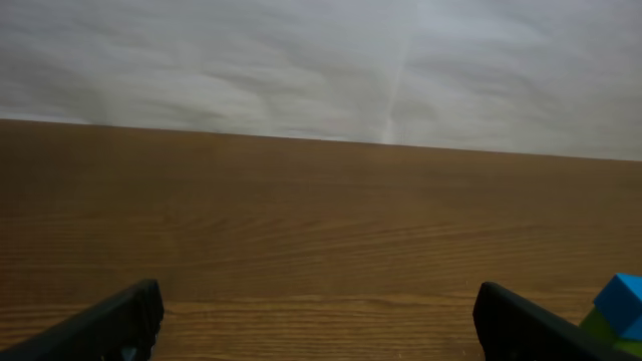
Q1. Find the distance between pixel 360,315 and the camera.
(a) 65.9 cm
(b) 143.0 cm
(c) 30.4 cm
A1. c

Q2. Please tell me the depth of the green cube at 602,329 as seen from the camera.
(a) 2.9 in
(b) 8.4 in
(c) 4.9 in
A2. b

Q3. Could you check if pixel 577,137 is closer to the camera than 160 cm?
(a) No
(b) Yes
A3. b

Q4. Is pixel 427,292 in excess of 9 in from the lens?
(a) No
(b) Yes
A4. b

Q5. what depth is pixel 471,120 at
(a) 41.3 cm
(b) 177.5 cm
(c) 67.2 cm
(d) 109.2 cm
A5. c

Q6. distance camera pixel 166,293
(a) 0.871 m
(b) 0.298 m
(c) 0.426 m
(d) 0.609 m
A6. b

